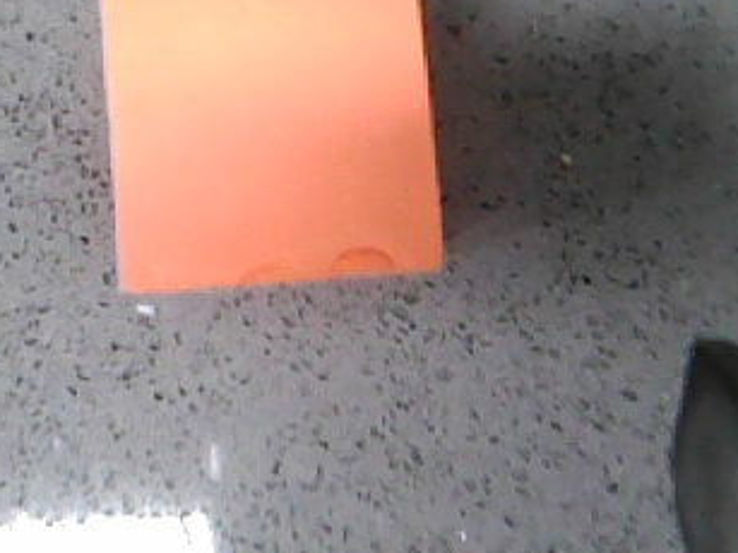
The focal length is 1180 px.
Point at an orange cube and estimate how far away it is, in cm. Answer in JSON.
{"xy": [270, 111], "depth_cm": 21.6}
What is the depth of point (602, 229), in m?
0.278
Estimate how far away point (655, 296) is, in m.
0.277
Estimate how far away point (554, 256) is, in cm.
27.6
